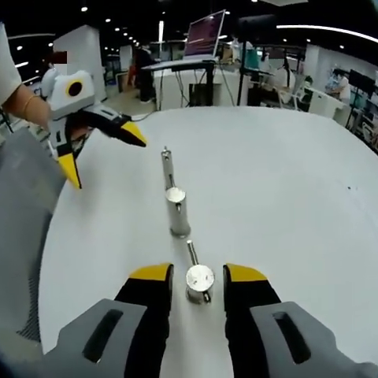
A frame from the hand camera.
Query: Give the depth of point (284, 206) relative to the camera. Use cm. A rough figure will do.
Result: 22
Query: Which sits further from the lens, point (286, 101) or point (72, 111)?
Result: point (286, 101)
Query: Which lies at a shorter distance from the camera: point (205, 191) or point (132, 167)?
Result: point (205, 191)
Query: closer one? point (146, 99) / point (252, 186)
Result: point (252, 186)
